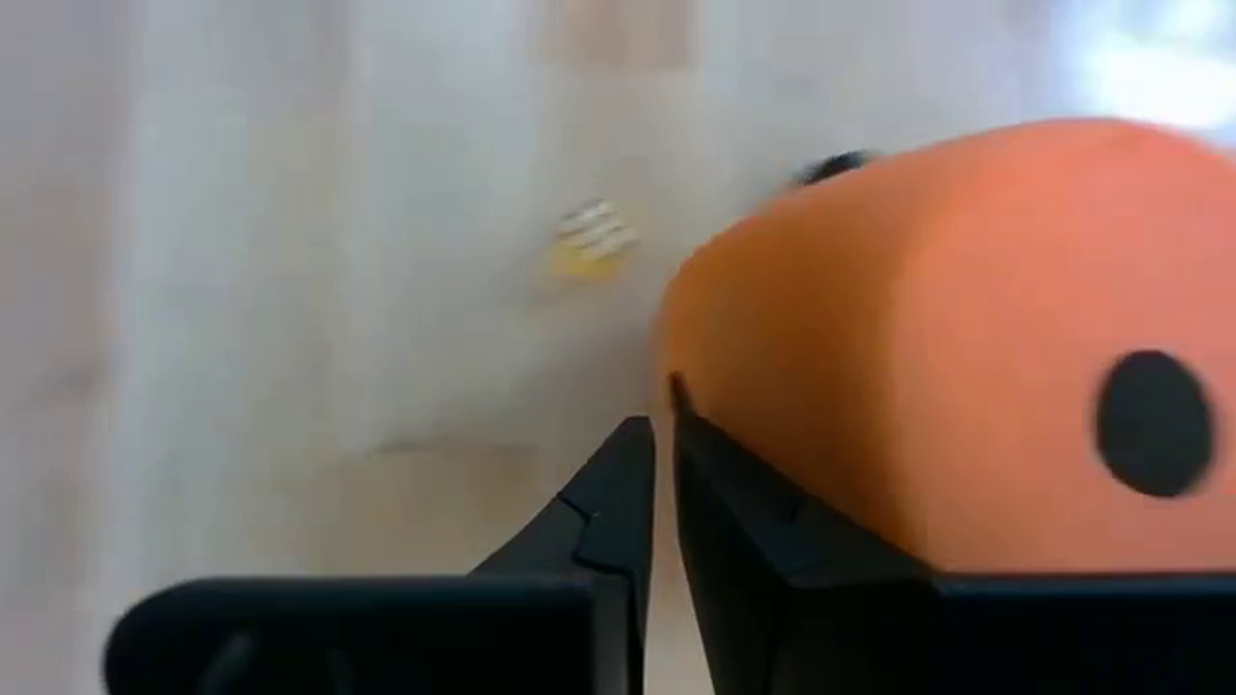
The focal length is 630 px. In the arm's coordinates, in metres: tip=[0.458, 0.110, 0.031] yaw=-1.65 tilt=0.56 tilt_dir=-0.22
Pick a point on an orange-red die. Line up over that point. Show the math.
Orange-red die: pixel (966, 331)
Where the gripper would land: (648, 456)
Offset right in the picture ≈ 0.023 m
Offset up in the picture ≈ 0.012 m
Picture right, in the arm's axes = (cos(yaw), sin(yaw)) = (cos(-1.65), sin(-1.65)) = (-0.079, -0.997)
Picture up, in the arm's axes = (-sin(yaw), cos(yaw)) = (0.997, -0.079)
Move = offset right × picture right + offset up × picture up = 0.023 × (-0.079, -0.997) + 0.012 × (0.997, -0.079) = (0.010, -0.024) m
Goal = tip + move = (0.458, 0.110) + (0.010, -0.024) = (0.468, 0.086) m
Length of the move = √(0.010² + (-0.024)²) = 0.026 m
Lined up already (within 0.02 m)? 0.026 ≥ 0.02, so no
